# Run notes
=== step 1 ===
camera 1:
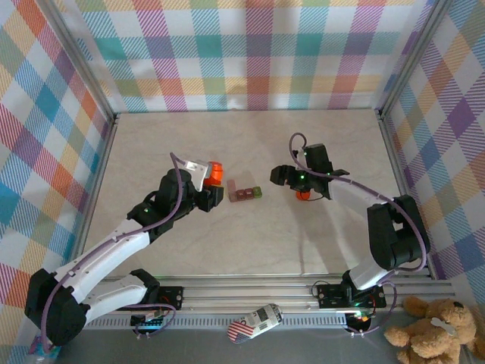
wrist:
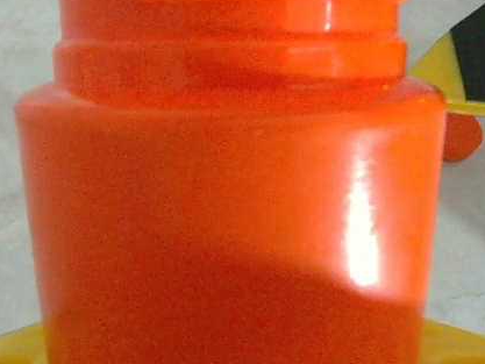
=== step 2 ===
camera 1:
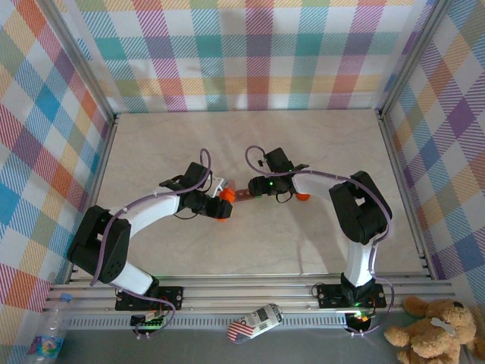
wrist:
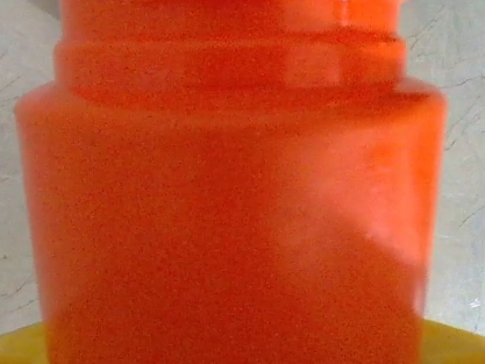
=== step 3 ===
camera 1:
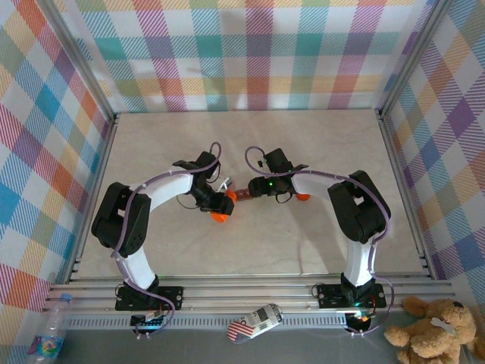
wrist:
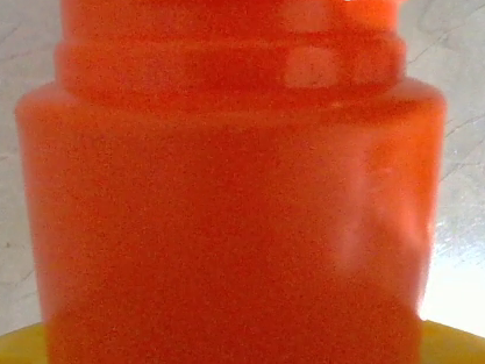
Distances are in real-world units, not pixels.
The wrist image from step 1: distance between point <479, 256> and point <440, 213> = 1.6 inches
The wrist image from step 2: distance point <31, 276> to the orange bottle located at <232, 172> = 4.0 inches
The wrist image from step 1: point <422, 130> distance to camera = 2.2 inches
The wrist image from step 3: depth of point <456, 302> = 7.7 inches
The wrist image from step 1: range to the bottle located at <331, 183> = 2.0 inches
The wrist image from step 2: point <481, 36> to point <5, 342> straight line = 8.1 inches
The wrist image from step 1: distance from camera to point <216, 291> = 2.0 inches
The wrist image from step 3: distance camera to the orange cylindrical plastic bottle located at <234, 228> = 1.9 inches
